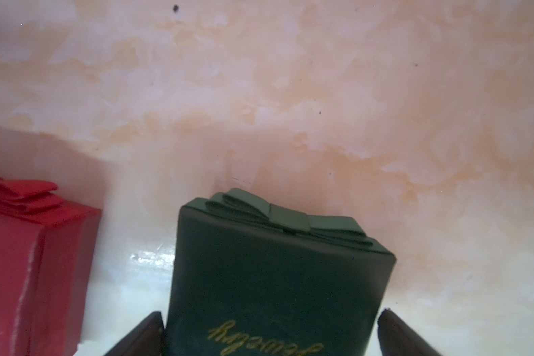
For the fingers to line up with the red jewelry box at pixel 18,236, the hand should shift 4 in to the left.
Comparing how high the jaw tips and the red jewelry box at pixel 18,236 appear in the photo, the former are lower.
